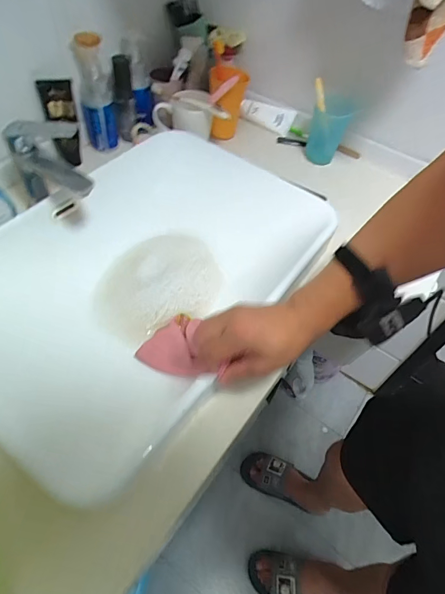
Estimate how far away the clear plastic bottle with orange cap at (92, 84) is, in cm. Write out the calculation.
Edge pixels: (85, 31), (105, 151)
Real size: about 22.9 cm
Size in the image = sqrt((105 - 85)^2 + (151 - 31)^2) = 122 px
Focal length: about 380 px
Distance = focal length * real size / size in the image = 380 * 22.9 / 122 = 71.3 cm
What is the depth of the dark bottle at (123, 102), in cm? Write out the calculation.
Edge pixels: (118, 54), (129, 141)
Real size: about 17.3 cm
Size in the image = sqrt((129 - 118)^2 + (141 - 54)^2) = 88 px
Distance = focal length * real size / size in the image = 380 * 17.3 / 88 = 74.7 cm
